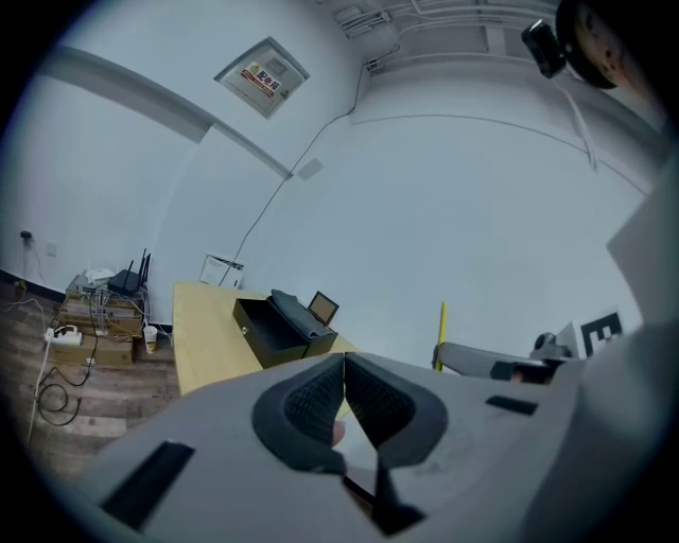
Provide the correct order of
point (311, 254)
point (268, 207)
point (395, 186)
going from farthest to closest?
point (268, 207), point (311, 254), point (395, 186)

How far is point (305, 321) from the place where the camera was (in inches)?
18.50

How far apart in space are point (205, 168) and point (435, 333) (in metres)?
1.452

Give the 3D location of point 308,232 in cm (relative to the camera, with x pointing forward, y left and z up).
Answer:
(96.6, 20.0, 23.8)

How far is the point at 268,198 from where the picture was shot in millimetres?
1082

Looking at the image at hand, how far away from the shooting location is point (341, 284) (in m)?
0.767

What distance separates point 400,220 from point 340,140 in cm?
94.3

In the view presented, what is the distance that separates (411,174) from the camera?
2.333 feet

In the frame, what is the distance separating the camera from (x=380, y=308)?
64.6 cm

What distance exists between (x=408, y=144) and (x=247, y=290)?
4.905 ft

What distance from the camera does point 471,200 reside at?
539mm

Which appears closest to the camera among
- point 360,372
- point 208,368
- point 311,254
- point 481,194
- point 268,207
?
point 360,372

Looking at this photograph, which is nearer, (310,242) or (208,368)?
(208,368)

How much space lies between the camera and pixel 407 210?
2.233 feet

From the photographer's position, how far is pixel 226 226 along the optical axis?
0.942 m

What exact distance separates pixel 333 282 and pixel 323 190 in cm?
64.3

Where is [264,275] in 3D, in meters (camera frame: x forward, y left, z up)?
(1.091, 0.546, -0.030)

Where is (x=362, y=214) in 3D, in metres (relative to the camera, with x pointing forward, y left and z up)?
(0.801, -0.113, 0.293)

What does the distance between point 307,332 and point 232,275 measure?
88.3 centimetres

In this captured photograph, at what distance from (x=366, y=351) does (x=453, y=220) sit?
66.3cm

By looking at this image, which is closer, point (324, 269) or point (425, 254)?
point (425, 254)

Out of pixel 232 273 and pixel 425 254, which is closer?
pixel 425 254

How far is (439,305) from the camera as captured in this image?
0.533 m
